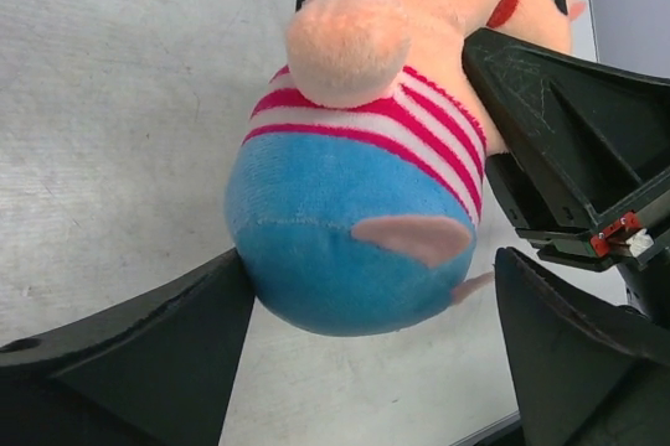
To be in line with the peach-skinned stuffed toy at (x=354, y=191), the fingertips should slide 0.004 metres to the left.
